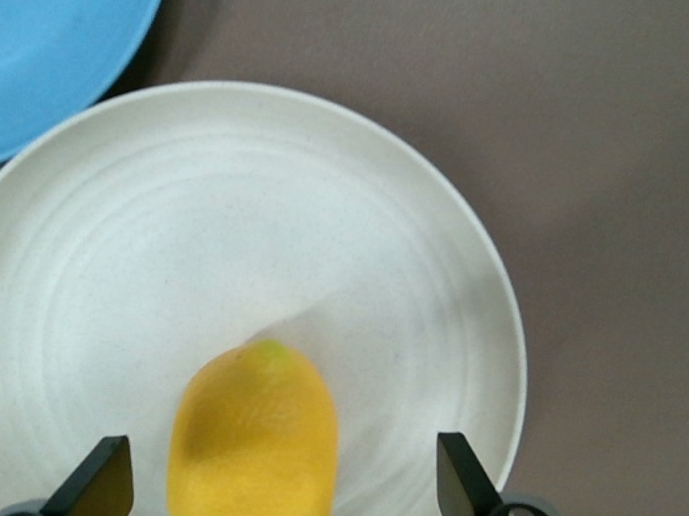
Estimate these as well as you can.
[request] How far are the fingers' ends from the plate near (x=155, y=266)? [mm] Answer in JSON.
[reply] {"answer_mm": 83}
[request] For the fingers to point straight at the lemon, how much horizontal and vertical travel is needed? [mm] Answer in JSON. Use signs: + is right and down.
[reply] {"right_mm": -9, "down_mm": 3}
